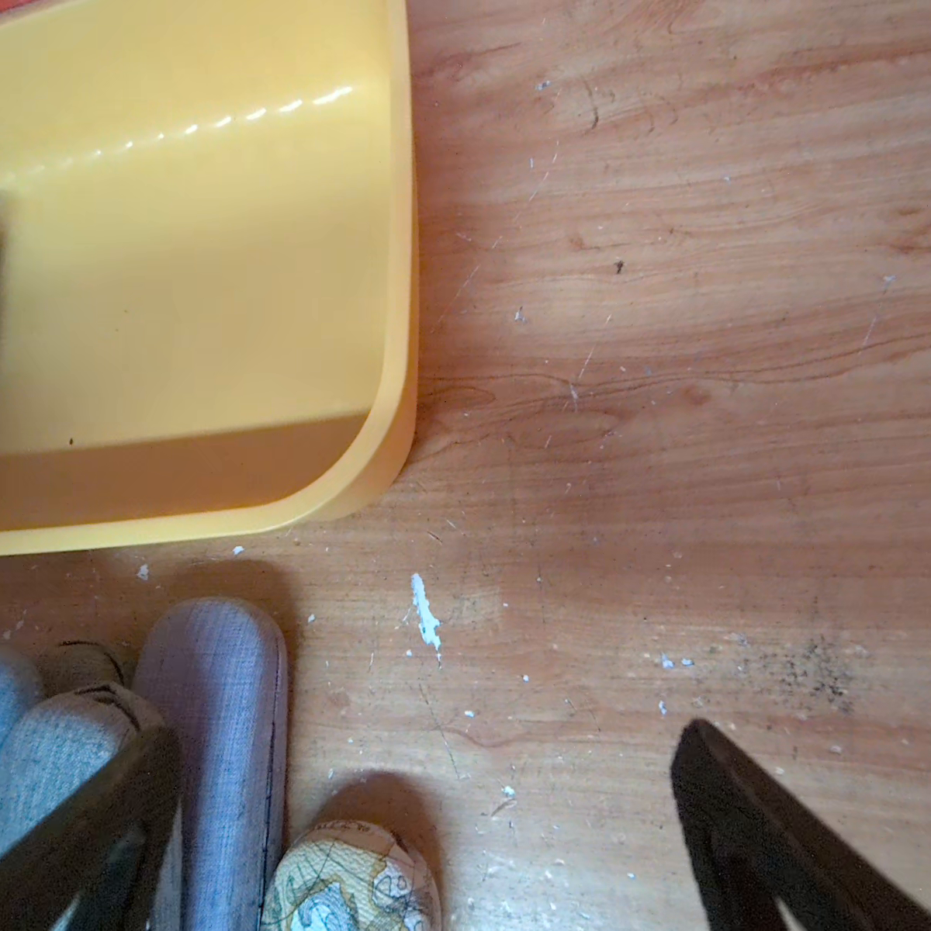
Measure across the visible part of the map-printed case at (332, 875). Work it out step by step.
True size ≈ 5.4 cm
Edge pixels: (275, 875), (434, 875)
Size in the image = 434 - 275 = 159 px
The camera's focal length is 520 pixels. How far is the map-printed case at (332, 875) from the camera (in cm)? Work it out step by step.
Depth = focal length · true size / size in the image = 520 · 5.4 / 159 = 17.7 cm
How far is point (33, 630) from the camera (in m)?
0.258
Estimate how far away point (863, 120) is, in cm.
21.9
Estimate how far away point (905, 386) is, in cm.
19.2
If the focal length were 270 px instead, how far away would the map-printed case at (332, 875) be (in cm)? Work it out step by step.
Depth = focal length · true size / size in the image = 270 · 5.4 / 159 = 9.2 cm
